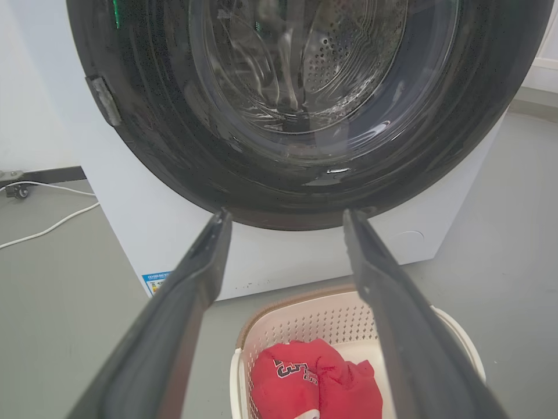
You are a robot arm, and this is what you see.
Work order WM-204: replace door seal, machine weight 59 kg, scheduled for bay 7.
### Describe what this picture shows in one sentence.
Two dark gripper fingers reach toward a white front-loading washing machine with a dark round door, with a pale basket holding red clothing on the grey floor in front of it.

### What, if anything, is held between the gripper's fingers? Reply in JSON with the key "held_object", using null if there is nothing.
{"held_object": null}

### Is the surface at (428, 17) more in the foreground than the basket located at (307, 320)?
Yes

### How far off is the surface at (222, 198) from the basket located at (307, 320), in cm?
25.4

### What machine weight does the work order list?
The work order lists a machine weight of 59 kg.

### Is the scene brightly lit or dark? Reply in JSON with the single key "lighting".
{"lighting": "bright"}

### So which is further, the surface at (533, 365) or the surface at (262, 59)?
surface at (533, 365)

